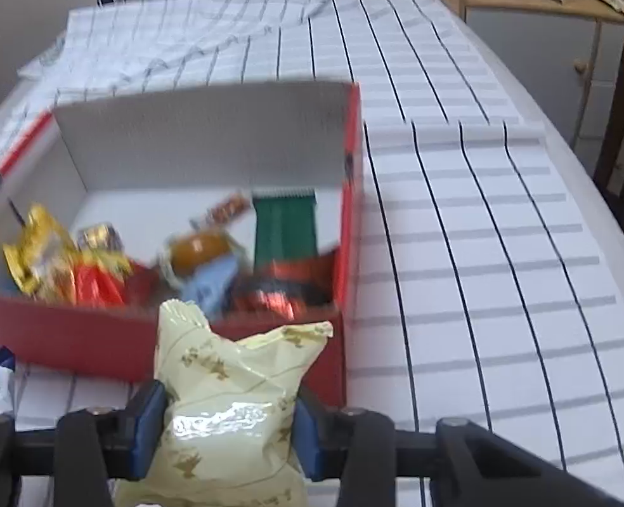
Checking the surface at <511, 299> against the surface at <8, 70>, the farther from the camera turns out to be the surface at <8, 70>.
Comparing the surface at <350, 285> with the surface at <387, 200>, the nearer to the camera is the surface at <350, 285>.
As the crow flies, the surface at <350, 285> to the surface at <52, 138> is 0.312 m.
The distance between the lens and the surface at <52, 138> is 0.377 m.
From the lens, the surface at <112, 171> is about 0.431 m away.
The distance between the lens and the surface at <46, 157> is 0.377 m.
